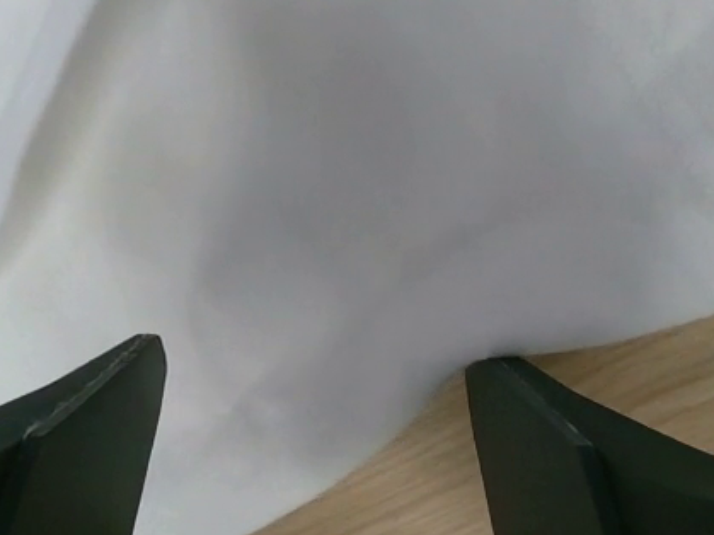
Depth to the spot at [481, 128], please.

The spot at [481, 128] sits about 13.8 cm away.

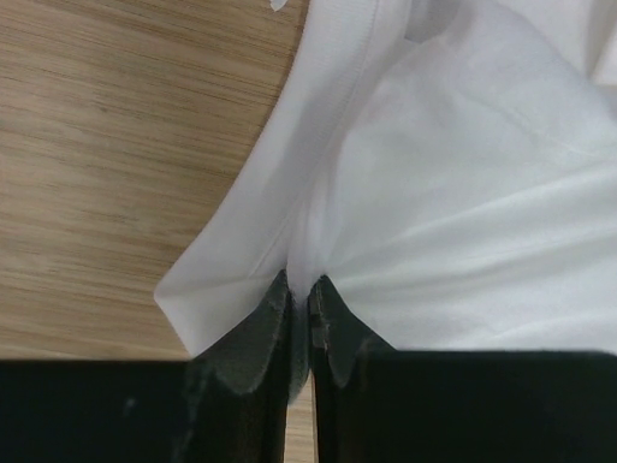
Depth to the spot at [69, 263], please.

The spot at [69, 263] sits about 14.2 cm away.

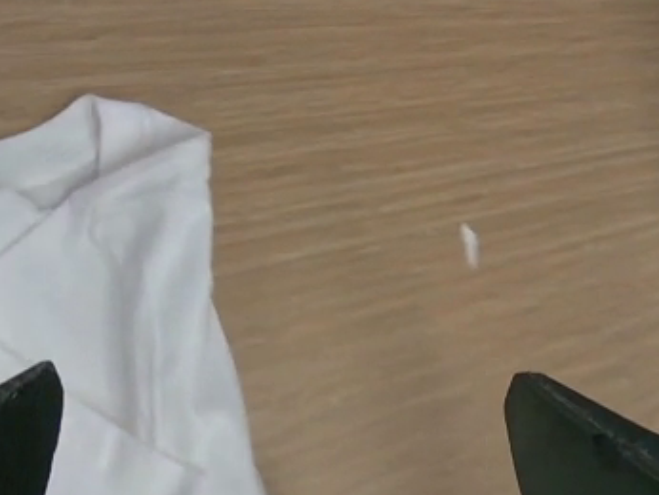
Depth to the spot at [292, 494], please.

The spot at [292, 494] sits about 42.1 cm away.

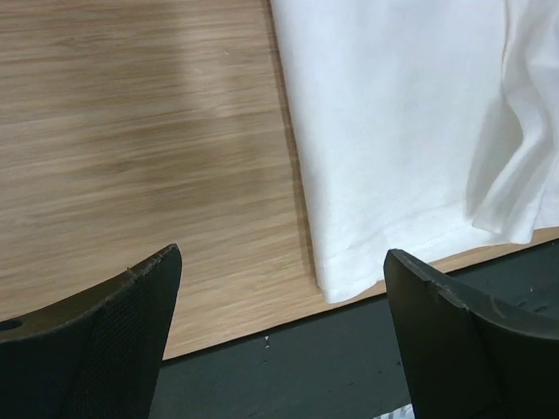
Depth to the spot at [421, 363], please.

The spot at [421, 363] sits about 11.0 cm away.

